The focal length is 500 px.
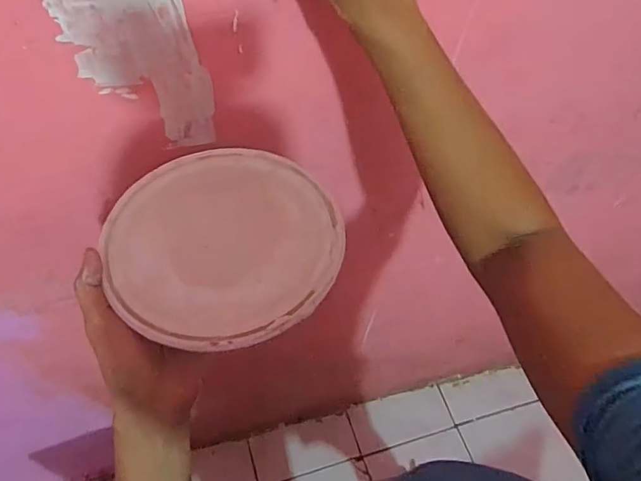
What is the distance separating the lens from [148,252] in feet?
1.172

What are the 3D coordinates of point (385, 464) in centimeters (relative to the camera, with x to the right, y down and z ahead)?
(18.4, 64.6, 145.4)

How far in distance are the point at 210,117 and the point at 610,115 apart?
0.545 metres

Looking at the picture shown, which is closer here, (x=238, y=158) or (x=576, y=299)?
(x=576, y=299)

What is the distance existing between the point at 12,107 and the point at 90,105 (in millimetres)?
61

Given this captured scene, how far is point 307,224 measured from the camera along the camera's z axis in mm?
374

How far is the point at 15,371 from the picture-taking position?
1254mm

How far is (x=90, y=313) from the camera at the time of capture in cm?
32.2

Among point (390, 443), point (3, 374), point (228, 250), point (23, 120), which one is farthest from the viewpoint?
point (390, 443)

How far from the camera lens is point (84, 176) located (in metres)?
0.486

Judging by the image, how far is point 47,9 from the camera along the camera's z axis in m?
0.337

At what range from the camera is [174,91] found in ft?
1.403

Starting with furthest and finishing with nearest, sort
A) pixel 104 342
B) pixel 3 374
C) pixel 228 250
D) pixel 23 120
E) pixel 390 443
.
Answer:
1. pixel 390 443
2. pixel 3 374
3. pixel 23 120
4. pixel 228 250
5. pixel 104 342

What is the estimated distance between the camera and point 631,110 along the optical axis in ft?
2.257

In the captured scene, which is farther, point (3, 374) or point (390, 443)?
point (390, 443)

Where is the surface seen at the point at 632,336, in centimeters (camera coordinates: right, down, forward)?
(18.2, 5.6, 30.9)

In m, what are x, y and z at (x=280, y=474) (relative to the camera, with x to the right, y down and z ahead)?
(-0.117, 0.672, 1.419)

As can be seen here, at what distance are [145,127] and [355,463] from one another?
4.194 feet

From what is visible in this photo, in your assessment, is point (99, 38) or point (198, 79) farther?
point (198, 79)

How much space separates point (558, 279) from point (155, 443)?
0.964ft

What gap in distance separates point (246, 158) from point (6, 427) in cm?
133.9

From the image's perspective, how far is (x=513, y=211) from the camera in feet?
1.252

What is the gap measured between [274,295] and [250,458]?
1.243 metres
